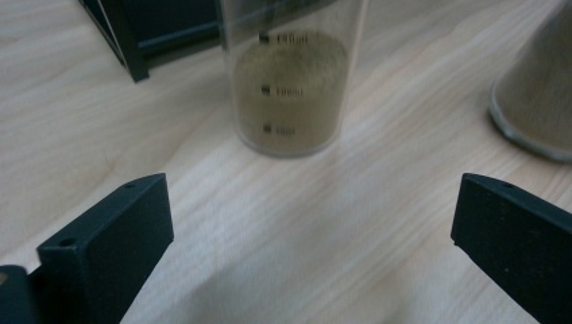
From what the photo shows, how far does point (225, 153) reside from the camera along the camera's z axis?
12.6 centimetres

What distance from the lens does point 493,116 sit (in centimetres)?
13.8

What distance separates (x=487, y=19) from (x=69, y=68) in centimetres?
27.8

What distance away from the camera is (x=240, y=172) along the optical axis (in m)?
0.120

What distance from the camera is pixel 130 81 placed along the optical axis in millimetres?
157

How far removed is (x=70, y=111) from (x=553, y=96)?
0.689ft

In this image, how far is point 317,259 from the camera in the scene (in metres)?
0.098

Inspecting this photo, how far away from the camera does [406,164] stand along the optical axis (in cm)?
12.4

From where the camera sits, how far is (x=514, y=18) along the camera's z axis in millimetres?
214

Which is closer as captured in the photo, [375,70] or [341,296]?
[341,296]

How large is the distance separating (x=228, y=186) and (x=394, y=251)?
2.57 inches

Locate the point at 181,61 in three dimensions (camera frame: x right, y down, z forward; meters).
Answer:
(-0.061, -0.059, 0.169)

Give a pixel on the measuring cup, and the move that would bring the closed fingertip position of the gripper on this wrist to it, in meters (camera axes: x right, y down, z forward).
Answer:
(290, 74), offset (-0.008, -0.035, -0.020)

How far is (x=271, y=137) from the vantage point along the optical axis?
0.379 ft

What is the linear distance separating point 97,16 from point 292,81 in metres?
0.172

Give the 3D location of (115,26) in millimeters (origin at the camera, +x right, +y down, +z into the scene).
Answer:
(-80, -64, 136)

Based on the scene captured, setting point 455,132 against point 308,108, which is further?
point 455,132

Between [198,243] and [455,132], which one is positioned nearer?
[198,243]
